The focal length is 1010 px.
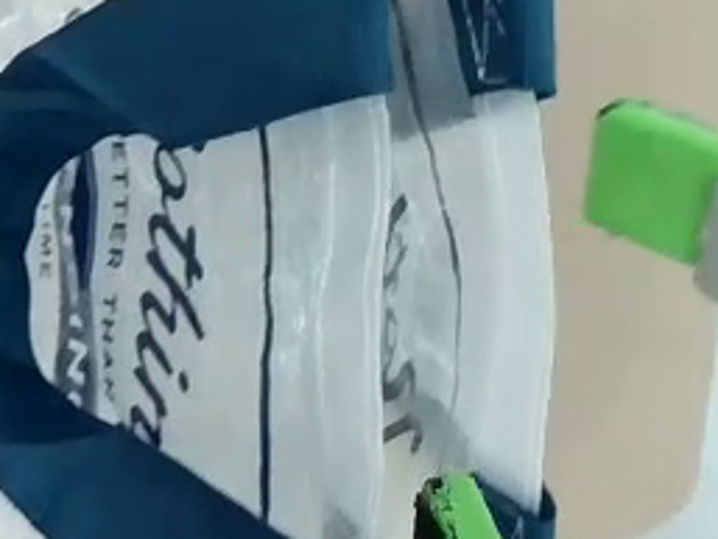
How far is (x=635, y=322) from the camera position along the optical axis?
811mm

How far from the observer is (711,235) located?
0.516 ft

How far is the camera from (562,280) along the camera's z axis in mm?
727

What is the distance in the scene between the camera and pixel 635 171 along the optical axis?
172 mm

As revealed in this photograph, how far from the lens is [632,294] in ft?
2.635

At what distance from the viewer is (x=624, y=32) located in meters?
0.748

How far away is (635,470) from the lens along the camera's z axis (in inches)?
33.18
